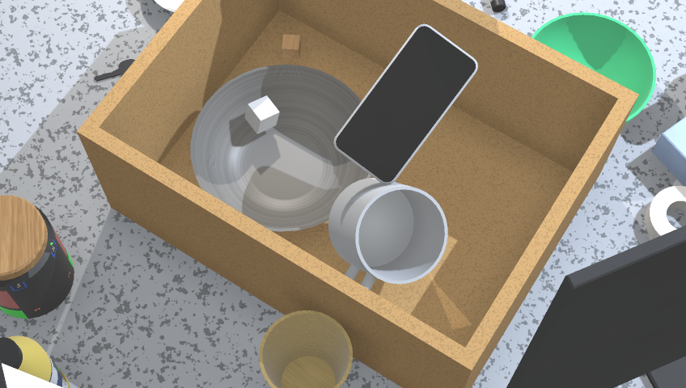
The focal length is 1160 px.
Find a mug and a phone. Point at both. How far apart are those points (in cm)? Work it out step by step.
Mug: at (387, 231), depth ≈ 112.9 cm
Phone: at (405, 103), depth ≈ 105.5 cm
Offset across the image ≈ 11.9 cm
Depth offset = 112.9 − 105.5 = 7.4 cm
Total distance = √(offset across the image² + depth offset²) = √(11.9² + 7.4²) = 14.0 cm
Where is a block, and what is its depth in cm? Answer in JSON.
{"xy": [291, 46], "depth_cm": 122.9}
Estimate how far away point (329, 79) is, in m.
1.178
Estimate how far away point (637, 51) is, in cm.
120.7
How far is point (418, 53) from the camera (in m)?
1.053
